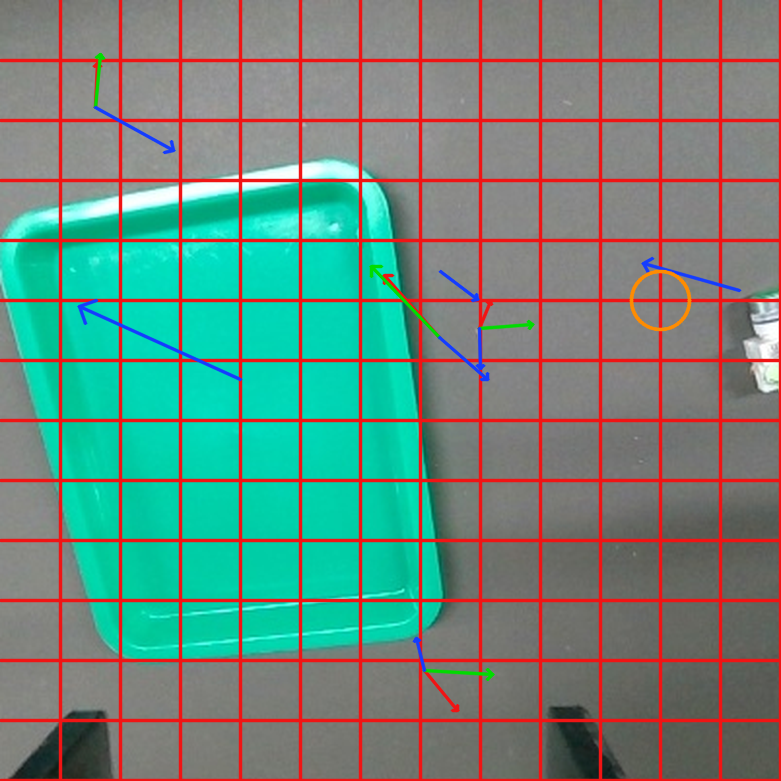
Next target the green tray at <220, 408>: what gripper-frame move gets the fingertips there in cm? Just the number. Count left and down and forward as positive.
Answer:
[10.4, -7.6, 38.7]
